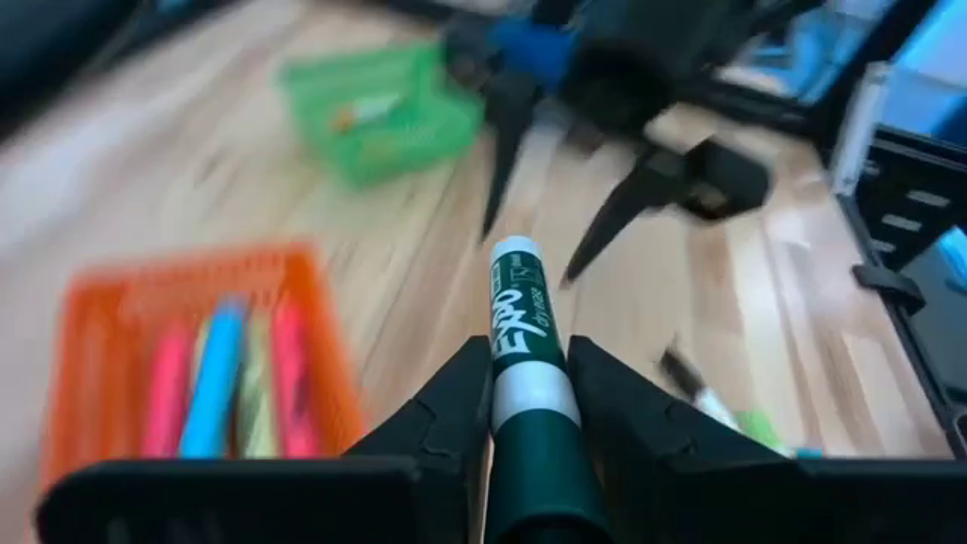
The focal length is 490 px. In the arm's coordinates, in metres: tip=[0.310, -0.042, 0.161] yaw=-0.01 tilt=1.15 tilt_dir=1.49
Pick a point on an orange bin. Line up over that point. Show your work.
Orange bin: pixel (129, 299)
Going straight down, the gripper lands at: (531, 362)
Gap right in the picture ≈ -0.175 m
Gap up in the picture ≈ 0.102 m
Picture right, in the arm's axes = (cos(yaw), sin(yaw)) = (cos(-0.01), sin(-0.01)) = (1.000, -0.010)
Picture up, in the arm's axes = (-sin(yaw), cos(yaw)) = (0.010, 1.000)
Move = gap right · picture right + gap up · picture up = -0.175 · (1.000, -0.010) + 0.102 · (0.010, 1.000) = (-0.174, 0.104) m
New position = tip + move = (0.310, -0.042) + (-0.174, 0.104) = (0.136, 0.062) m
Distance to move = √((-0.174)² + 0.104²) = 0.203 m
Lined up already (within 0.02 m)? 0.203 ≥ 0.02, so no
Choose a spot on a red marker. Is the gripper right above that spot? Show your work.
Red marker: pixel (290, 348)
Going straight down, the gripper lands at: (531, 362)
Gap right in the picture ≈ -0.097 m
Gap up in the picture ≈ 0.098 m
Picture right, in the arm's axes = (cos(yaw), sin(yaw)) = (cos(-0.01), sin(-0.01)) = (1.000, -0.010)
Picture up, in the arm's axes = (-sin(yaw), cos(yaw)) = (0.010, 1.000)
Move = gap right · picture right + gap up · picture up = -0.097 · (1.000, -0.010) + 0.098 · (0.010, 1.000) = (-0.096, 0.099) m
New position = tip + move = (0.310, -0.042) + (-0.096, 0.099) = (0.214, 0.057) m
Distance to move = √((-0.096)² + 0.099²) = 0.138 m
Lined up (within 0.02 m)? 0.138 ≥ 0.02, so no
